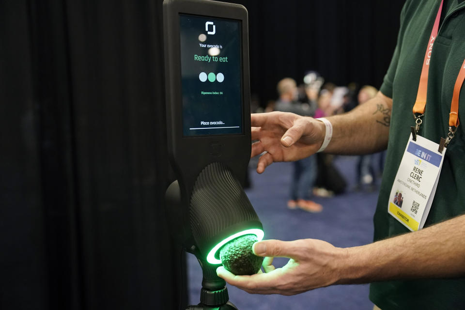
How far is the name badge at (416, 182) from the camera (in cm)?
91.9
